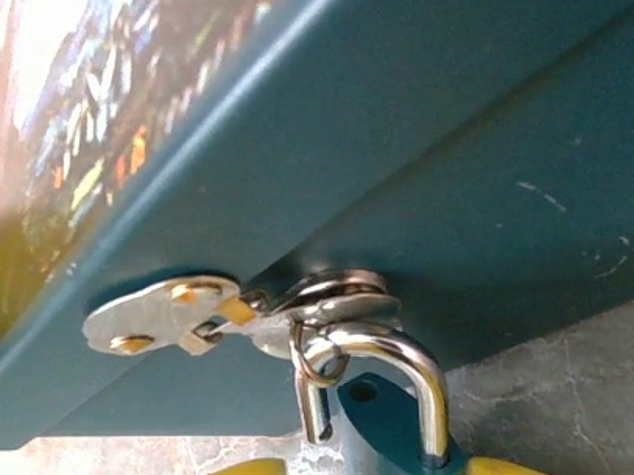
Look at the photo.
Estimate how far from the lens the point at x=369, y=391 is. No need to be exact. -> 97 mm
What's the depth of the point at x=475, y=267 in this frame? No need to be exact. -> 70 mm
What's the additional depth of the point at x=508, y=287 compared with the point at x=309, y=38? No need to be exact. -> 41 mm
